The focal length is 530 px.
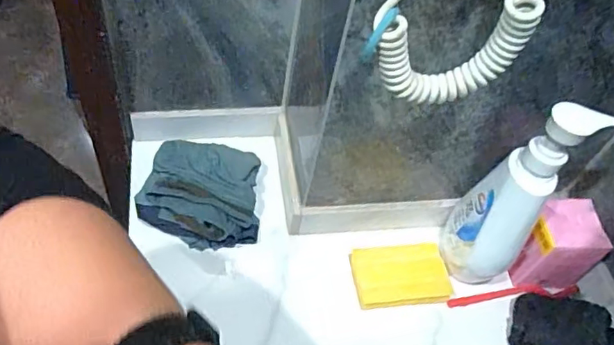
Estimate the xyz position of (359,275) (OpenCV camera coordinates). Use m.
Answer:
(0.061, 0.121, 0.633)

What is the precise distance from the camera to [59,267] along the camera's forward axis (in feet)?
0.817

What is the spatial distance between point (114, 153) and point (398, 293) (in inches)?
16.49

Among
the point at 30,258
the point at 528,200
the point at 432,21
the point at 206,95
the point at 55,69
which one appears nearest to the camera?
the point at 30,258

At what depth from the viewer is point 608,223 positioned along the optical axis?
2.119ft

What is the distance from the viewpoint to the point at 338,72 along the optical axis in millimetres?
477

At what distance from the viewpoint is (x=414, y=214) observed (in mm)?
671

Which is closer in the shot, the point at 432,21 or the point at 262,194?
the point at 432,21

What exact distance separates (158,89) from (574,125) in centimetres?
46.4

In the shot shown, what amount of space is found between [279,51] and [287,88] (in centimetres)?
5.9

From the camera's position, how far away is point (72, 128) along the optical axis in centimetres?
68.6

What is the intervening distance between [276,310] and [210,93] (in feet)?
0.941

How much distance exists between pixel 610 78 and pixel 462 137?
147mm

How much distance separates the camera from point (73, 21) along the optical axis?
0.573 meters

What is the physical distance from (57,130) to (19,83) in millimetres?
82

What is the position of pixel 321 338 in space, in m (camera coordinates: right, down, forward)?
(0.016, 0.185, 0.598)

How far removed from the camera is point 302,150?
75.8 cm

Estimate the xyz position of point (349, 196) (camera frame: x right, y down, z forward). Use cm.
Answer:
(4.9, 2.8, 63.3)

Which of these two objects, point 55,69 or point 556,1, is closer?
point 556,1

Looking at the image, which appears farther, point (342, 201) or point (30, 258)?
point (342, 201)

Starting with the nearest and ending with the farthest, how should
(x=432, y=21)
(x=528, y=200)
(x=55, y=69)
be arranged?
1. (x=432, y=21)
2. (x=528, y=200)
3. (x=55, y=69)

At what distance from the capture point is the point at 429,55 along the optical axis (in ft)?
1.549

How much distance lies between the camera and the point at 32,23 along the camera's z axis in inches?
22.21
